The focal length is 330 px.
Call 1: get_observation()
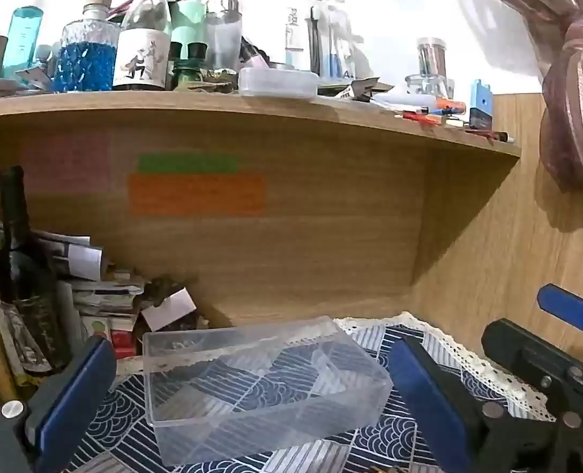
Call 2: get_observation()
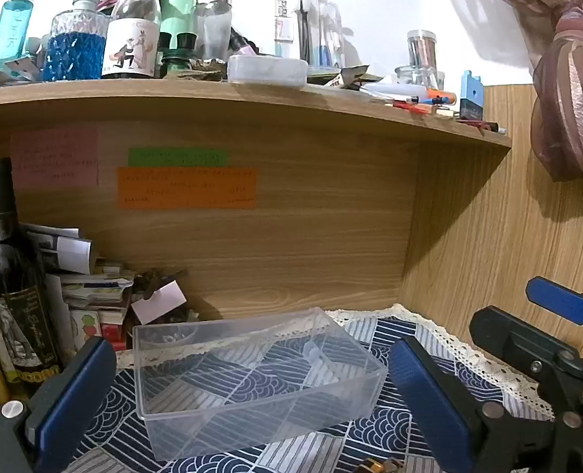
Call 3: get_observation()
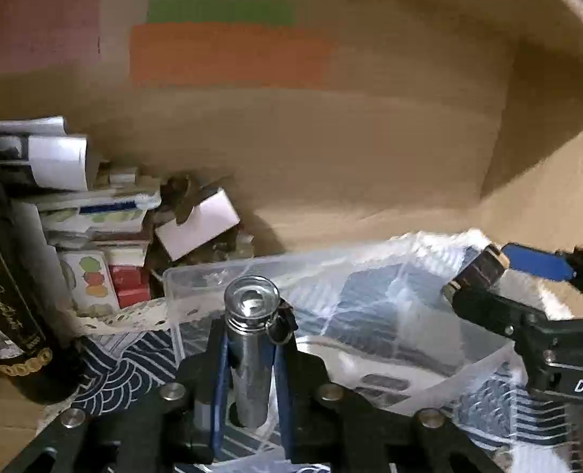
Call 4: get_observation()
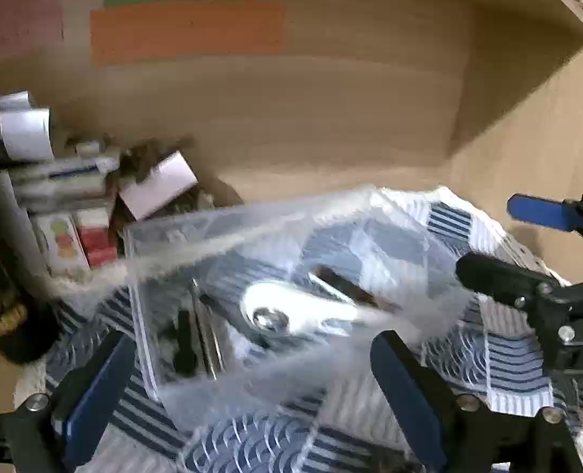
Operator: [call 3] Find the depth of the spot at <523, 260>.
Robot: 19.1 centimeters.
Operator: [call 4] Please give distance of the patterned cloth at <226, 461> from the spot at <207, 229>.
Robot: 19.7 centimeters.
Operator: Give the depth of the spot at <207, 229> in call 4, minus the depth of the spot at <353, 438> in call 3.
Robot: 23.2 centimeters.
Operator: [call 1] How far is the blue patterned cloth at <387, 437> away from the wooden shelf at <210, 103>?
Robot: 39.0 centimeters.
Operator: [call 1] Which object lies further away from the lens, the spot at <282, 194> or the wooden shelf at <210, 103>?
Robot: The spot at <282, 194>.
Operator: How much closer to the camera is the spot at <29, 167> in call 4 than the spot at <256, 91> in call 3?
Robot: 10.2 centimeters.
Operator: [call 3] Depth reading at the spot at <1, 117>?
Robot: 21.3 centimeters.
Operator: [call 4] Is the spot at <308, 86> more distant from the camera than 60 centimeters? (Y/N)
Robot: N.
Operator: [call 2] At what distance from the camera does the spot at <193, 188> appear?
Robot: 45.7 centimeters.
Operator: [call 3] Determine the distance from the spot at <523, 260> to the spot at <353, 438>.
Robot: 20.1 centimeters.
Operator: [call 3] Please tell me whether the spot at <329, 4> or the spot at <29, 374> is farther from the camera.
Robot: The spot at <329, 4>.
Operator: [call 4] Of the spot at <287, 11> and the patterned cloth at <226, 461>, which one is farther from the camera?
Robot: The spot at <287, 11>.
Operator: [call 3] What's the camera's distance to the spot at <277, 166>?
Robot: 35.8 centimeters.
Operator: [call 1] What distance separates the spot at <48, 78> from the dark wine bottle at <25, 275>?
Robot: 19.3 centimeters.
